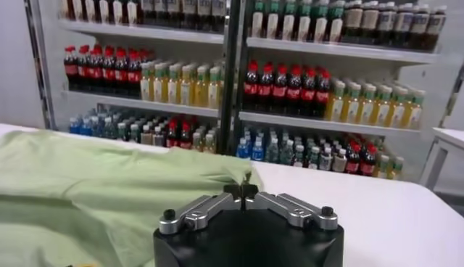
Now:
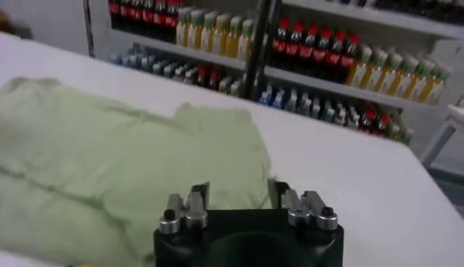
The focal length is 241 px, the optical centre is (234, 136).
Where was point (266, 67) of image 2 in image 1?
[240, 111]
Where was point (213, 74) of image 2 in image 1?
[185, 125]
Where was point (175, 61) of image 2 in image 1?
[143, 117]
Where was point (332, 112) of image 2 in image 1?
[317, 149]
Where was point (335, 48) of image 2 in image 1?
[308, 84]
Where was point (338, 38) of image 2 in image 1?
[309, 74]
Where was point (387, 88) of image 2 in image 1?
[367, 117]
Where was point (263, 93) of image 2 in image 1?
[241, 140]
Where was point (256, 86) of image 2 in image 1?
[232, 132]
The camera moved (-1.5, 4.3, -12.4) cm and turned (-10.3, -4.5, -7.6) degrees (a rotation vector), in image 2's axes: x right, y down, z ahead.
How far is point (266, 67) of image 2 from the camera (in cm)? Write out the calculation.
In image 1: (240, 111)
Lens distortion: small
Corrected for the turn = (240, 111) rotated by (10.3, 4.5, 7.6) degrees = (266, 68)
Shift in y = 68 - 67 = 1 px, too small to triangulate
Estimated depth ~ 126.0 cm
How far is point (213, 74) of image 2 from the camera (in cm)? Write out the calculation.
In image 1: (185, 125)
Lens distortion: small
Corrected for the turn = (185, 125) rotated by (10.3, 4.5, 7.6) degrees = (208, 76)
Shift in x = 208 - 213 = -5 px, too small to triangulate
Estimated depth ~ 141.8 cm
